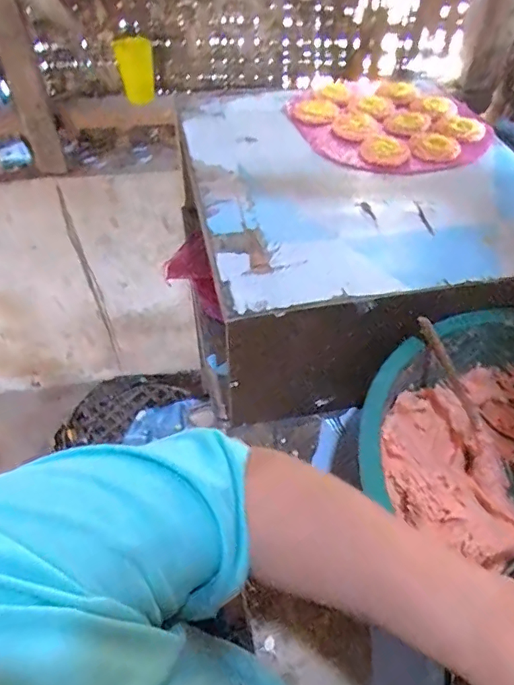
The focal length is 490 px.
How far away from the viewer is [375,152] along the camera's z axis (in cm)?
78.1

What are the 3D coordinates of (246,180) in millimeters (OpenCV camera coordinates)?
(-16, -241, 725)

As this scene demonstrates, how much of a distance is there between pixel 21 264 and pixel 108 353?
403 millimetres

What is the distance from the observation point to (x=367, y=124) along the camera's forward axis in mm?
829

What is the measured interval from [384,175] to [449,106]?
0.816ft

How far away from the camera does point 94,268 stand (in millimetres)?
1283

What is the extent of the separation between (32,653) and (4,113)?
42.10 inches

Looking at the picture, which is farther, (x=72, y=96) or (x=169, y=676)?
(x=72, y=96)

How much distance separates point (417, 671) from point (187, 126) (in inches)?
32.12

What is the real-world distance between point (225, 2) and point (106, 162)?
1.440 ft

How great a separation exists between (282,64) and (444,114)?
0.446m

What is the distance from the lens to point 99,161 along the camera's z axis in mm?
1170

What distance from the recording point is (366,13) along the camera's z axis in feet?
3.520

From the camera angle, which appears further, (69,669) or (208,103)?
(208,103)

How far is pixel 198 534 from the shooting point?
267 millimetres

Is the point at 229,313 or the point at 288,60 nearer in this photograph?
the point at 229,313

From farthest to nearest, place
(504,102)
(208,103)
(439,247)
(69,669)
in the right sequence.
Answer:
(504,102) → (208,103) → (439,247) → (69,669)

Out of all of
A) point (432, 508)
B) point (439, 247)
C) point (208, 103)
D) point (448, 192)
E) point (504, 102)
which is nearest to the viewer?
point (432, 508)

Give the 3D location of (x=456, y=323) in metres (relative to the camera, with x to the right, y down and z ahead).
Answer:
(0.257, -0.024, 0.630)

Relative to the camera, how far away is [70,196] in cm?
109.2

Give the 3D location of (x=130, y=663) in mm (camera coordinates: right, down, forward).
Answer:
(-53, 136, 207)

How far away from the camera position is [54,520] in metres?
0.216

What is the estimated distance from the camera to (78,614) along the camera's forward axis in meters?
0.196
